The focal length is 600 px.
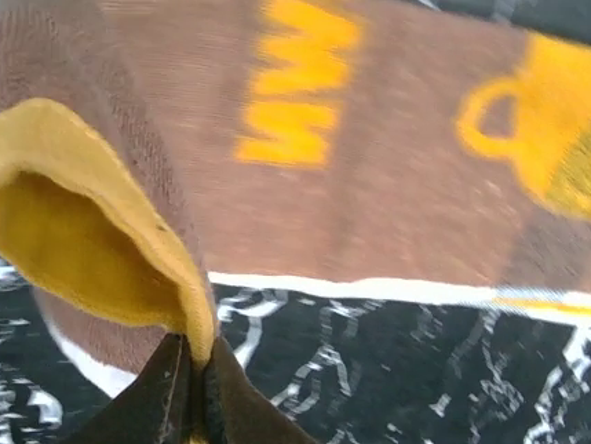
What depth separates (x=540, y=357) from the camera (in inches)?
14.23

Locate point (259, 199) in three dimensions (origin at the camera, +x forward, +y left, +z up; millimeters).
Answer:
(254, 16, 9)

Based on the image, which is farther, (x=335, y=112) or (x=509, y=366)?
(x=509, y=366)

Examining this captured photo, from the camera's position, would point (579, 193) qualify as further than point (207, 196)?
Yes

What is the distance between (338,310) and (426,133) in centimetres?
9.7

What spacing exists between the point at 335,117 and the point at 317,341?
0.122 metres

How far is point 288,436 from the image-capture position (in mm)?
81

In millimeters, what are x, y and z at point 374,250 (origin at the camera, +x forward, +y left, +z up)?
(285, -35, -14)

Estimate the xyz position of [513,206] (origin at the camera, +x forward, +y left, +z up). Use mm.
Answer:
(288, -97, 7)

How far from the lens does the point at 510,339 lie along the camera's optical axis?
1.136ft

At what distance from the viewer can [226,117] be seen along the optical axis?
0.760 feet

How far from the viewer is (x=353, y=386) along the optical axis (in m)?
0.337

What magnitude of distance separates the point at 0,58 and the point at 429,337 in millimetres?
248

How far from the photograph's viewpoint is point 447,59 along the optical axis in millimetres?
247

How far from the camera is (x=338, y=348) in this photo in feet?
1.044

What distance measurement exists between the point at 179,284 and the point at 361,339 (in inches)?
8.02

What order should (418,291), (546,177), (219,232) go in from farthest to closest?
(418,291)
(546,177)
(219,232)

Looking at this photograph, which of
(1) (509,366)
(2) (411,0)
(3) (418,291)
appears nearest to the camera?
(2) (411,0)

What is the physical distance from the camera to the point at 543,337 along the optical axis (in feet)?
1.154

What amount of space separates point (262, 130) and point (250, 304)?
0.296 feet

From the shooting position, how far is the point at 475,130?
0.871ft

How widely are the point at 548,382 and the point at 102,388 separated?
263 millimetres

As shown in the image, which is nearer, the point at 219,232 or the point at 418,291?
the point at 219,232
